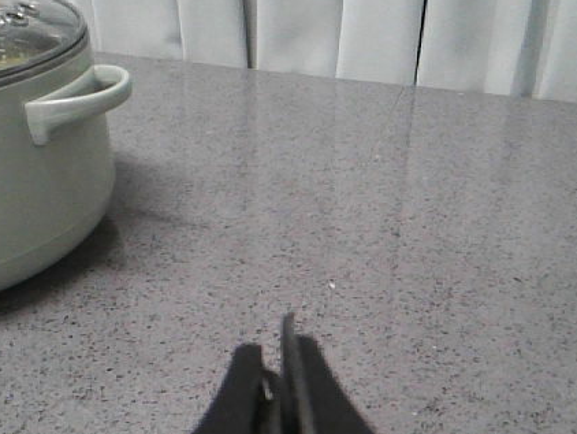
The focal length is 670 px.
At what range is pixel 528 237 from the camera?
484 millimetres

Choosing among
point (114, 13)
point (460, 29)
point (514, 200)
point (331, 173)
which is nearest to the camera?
point (514, 200)

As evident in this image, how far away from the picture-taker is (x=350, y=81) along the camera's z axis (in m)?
0.777

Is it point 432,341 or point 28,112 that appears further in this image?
point 432,341

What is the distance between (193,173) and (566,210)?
0.295m

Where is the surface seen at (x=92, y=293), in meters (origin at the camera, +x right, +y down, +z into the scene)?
(-0.121, 0.047, 0.412)

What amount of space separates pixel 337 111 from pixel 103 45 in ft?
1.136

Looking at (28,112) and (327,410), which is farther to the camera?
(28,112)

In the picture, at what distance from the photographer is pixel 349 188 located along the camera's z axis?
0.546m

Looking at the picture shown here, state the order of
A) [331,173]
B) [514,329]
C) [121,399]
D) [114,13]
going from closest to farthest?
[121,399]
[514,329]
[331,173]
[114,13]

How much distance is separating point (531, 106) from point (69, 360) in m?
0.550

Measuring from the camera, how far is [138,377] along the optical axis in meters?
0.351

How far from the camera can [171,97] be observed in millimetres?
715

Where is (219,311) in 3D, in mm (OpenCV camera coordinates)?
(-41, 56, 401)

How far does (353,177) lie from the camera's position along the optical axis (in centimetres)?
56.4

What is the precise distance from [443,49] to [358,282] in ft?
1.319

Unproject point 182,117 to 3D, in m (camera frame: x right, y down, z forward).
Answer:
(-0.106, -0.100, 0.671)

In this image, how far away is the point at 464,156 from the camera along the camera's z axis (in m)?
0.604

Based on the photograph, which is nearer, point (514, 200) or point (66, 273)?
point (66, 273)

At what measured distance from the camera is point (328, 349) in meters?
0.374

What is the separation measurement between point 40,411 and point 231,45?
0.567 meters

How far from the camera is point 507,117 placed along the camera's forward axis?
688 millimetres

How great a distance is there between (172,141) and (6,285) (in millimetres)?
264
